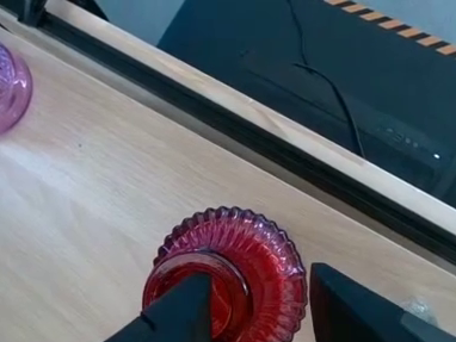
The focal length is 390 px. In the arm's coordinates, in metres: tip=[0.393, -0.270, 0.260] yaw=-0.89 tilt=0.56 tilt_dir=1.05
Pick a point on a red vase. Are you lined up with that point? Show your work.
Red vase: at (229, 285)
Where the gripper would land: (262, 281)
Error right in the image ≈ -0.007 m
Error up in the image ≈ -0.001 m
Image right, in the arm's axes = (cos(yaw), sin(yaw)) = (cos(-0.89), sin(-0.89)) = (0.629, -0.777)
Image up, in the arm's axes = (-sin(yaw), cos(yaw)) = (0.777, 0.629)
Move = error right × image right + error up × image up = -0.007 × (0.629, -0.777) + (-0.001) × (0.777, 0.629) = (-0.005, 0.005) m
Goal = tip + move = (0.393, -0.270) + (-0.005, 0.005) = (0.388, -0.265) m
Distance to move = √((-0.005)² + 0.005²) = 0.007 m
Lined up (within 0.02 m)? 0.007 < 0.02, so yes
